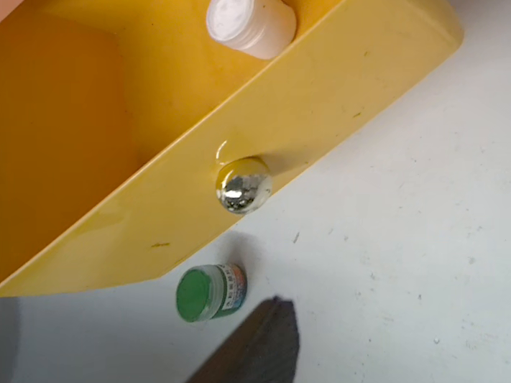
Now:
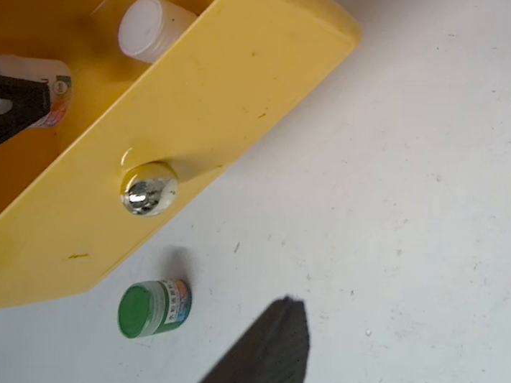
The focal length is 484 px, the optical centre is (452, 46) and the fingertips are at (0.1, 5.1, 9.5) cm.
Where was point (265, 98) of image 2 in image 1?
[369, 98]
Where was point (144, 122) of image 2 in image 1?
[249, 117]
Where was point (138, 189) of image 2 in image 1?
[234, 185]
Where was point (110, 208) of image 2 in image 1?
[203, 202]
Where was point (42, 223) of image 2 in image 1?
[134, 214]
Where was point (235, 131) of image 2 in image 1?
[329, 129]
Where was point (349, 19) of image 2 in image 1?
[456, 21]
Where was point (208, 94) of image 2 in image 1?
[317, 92]
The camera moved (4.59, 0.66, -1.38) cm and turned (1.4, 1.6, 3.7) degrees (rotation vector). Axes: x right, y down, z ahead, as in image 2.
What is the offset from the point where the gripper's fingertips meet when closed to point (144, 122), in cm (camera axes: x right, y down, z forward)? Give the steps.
Match in image 1: (249, 117)
Lens distortion: small
Without the rotation = (249, 117) rotated by (-1.4, -1.6, -3.7) degrees = (238, 144)
Parallax in x = 238 − 144 = 94 px
Pixels from centre = 238 − 452 = -214 px
Depth = (focal length × move right − pixels from centre × move ahead) / parallax = (484 × 4.59 − (-214) × (-1.38)) / 94 = (2221.56 − 295.32) / 94 = 1926.24 / 94 = 20.5 cm
Right of the camera ≈ -13.1 cm
Down from the camera ≈ 3.0 cm
From the fingertips = (right, down, depth) − fingertips = (-13.1, 3.0, 20.5) − (0.1, 5.1, 9.5) = (-13.2, -2.1, 11.0) cm
Is that point where the fingertips would close? no
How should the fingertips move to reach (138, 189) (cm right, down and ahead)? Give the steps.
Match in image 1: (234, 185)
Lens distortion: small
Without the rotation = (234, 185) rotated by (-1.4, -1.6, -3.7) degrees = (226, 214)
Parallax in x = 226 − 138 = 88 px
Pixels from centre = 226 − 452 = -226 px
Depth = (focal length × move right − pixels from centre × move ahead) / parallax = (484 × 4.59 − (-226) × (-1.38)) / 88 = (2221.56 − 311.88) / 88 = 1909.68 / 88 = 21.7 cm
Right of the camera ≈ -14.1 cm
Down from the camera ≈ 6.0 cm
From the fingertips = (right, down, depth) − fingertips = (-14.1, 6.0, 21.7) − (0.1, 5.1, 9.5) = (-14.2, 0.9, 12.2) cm
Is that point where the fingertips would close? no
